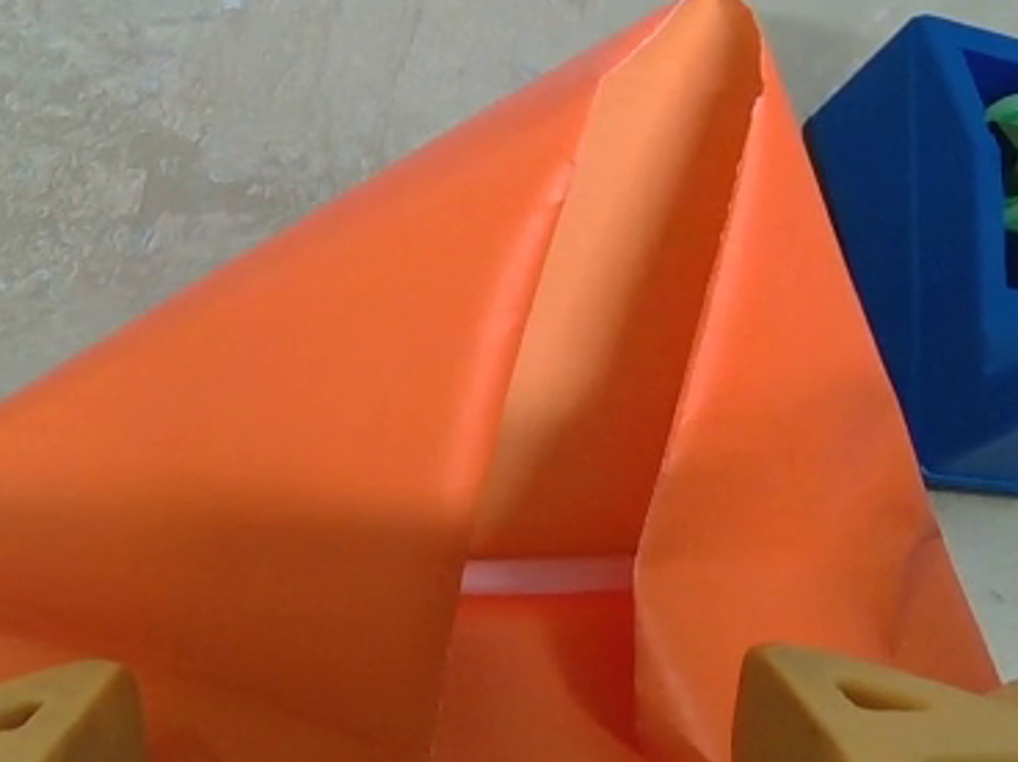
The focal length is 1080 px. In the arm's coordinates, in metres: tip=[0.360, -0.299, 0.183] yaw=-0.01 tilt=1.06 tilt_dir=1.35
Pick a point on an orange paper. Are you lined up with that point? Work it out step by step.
Orange paper: pixel (462, 412)
Going straight down, the gripper lands at: (431, 700)
Gap right in the picture: about -0.003 m
Gap up in the picture: about 0.020 m
Picture right, in the arm's axes = (cos(yaw), sin(yaw)) = (cos(-0.01), sin(-0.01)) = (1.000, -0.010)
Picture up, in the arm's axes = (-sin(yaw), cos(yaw)) = (0.010, 1.000)
Move = gap right * picture right + gap up * picture up = -0.003 * (1.000, -0.010) + 0.020 * (0.010, 1.000) = (-0.003, 0.020) m
New position = tip + move = (0.360, -0.299) + (-0.003, 0.020) = (0.357, -0.279) m
Length of the move = sqrt((-0.003)^2 + 0.020^2) = 0.02022 m
Lined up (within 0.02 m)? 0.02022 >= 0.02, so no
